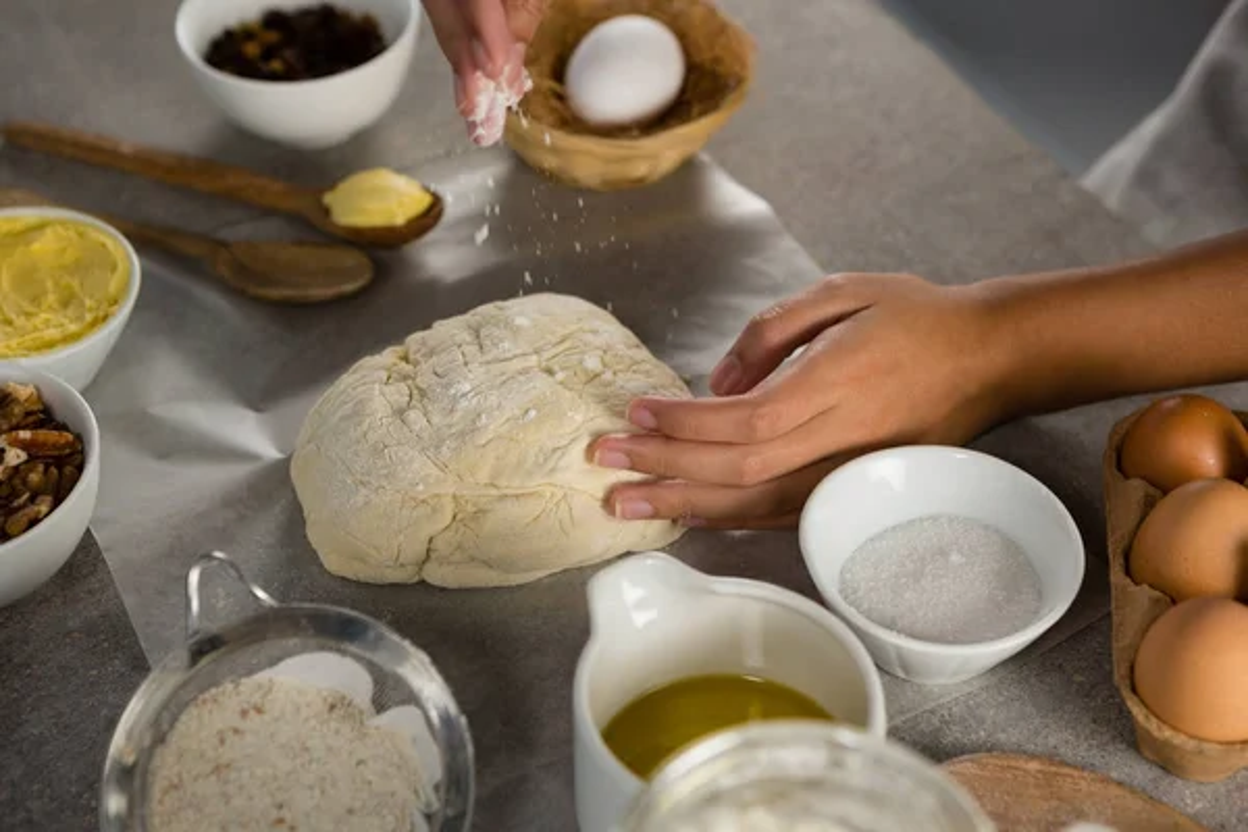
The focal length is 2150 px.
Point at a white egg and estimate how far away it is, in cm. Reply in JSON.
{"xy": [625, 71], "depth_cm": 91.3}
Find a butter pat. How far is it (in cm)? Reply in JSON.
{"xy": [377, 200], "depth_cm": 92.7}
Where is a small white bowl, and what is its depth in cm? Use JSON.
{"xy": [928, 496], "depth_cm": 78.3}
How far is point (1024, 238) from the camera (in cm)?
94.6
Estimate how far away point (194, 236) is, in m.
0.93
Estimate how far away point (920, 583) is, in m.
0.76
